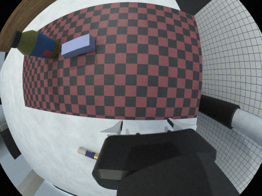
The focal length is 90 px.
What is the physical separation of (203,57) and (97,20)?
0.531 meters

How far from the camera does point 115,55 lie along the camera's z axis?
0.488 feet

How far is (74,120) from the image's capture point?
0.573 feet

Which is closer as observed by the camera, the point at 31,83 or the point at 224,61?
the point at 31,83

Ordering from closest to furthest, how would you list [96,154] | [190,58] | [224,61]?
[190,58] < [96,154] < [224,61]

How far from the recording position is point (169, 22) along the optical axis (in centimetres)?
13.2

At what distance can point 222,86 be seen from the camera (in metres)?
0.265

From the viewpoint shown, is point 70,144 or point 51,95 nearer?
point 51,95

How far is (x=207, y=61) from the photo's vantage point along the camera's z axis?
0.331 m

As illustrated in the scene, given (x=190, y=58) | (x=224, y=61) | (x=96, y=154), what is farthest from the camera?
(x=224, y=61)

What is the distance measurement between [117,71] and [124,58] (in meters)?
0.026

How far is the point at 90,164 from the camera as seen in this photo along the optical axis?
0.669 ft

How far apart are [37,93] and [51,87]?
7.4cm

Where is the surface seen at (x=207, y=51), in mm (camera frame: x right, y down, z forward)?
(401, -243, 309)

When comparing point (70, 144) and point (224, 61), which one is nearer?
point (70, 144)

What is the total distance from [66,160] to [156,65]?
0.391m

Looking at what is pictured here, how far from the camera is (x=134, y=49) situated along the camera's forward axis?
5.76 inches

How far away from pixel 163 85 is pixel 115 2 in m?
0.219

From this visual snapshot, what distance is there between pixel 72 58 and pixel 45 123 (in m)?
0.213

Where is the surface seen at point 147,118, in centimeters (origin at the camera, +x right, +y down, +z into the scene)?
(3.3, 4.0, 17.1)

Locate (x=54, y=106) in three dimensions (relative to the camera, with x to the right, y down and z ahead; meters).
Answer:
(-0.188, 0.022, 0.168)

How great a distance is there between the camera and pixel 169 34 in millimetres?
138

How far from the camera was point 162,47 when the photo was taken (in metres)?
0.145
